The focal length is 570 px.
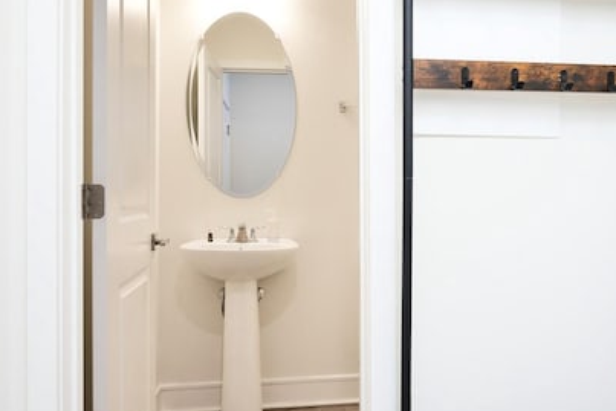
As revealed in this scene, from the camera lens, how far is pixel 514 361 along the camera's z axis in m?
1.48

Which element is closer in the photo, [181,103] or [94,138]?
[94,138]

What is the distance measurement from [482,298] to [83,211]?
3.51 ft

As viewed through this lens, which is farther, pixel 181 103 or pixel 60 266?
pixel 181 103

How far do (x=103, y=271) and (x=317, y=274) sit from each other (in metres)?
1.64

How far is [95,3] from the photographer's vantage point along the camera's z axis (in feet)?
5.36

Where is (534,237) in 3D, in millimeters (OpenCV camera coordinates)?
(603, 85, 1478)

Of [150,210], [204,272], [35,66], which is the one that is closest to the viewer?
[35,66]

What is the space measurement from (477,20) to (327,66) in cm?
172

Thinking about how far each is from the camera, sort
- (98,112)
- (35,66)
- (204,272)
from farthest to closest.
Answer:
(204,272), (98,112), (35,66)

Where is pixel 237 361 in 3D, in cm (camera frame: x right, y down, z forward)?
(-33, 73, 279)

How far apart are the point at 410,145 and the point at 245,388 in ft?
6.06

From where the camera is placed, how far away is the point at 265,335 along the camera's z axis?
316 centimetres

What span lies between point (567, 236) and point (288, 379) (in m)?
2.03

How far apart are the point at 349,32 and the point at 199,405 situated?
7.05 feet

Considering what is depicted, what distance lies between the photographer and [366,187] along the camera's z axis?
142 centimetres

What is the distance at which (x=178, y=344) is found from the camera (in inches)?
123

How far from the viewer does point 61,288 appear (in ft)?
4.44

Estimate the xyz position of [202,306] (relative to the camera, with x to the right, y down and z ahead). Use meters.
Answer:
(-0.55, 0.53, 3.12)

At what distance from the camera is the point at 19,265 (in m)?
1.35

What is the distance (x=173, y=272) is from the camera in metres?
3.10

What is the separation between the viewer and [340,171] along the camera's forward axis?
3.11m

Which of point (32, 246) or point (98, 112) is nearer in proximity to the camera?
point (32, 246)
